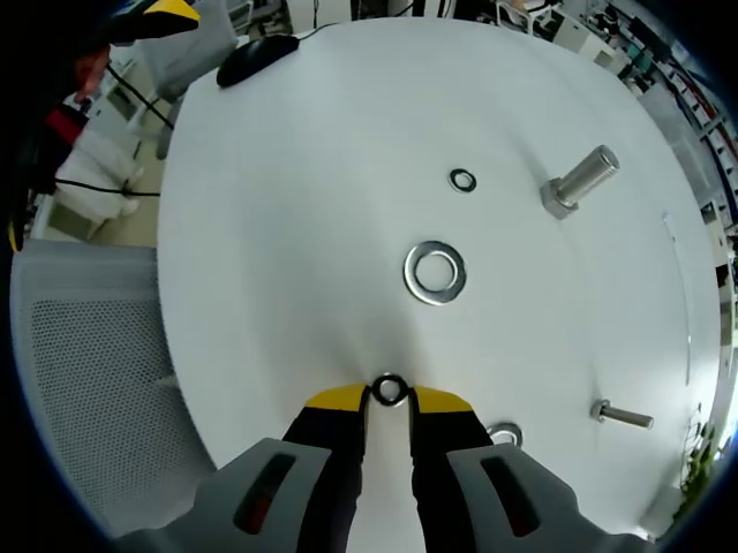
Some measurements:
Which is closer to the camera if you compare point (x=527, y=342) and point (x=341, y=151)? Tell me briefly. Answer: The closer one is point (x=527, y=342).
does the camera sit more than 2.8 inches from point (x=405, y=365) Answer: Yes.
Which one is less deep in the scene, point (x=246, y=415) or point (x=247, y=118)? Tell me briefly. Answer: Should be point (x=246, y=415).
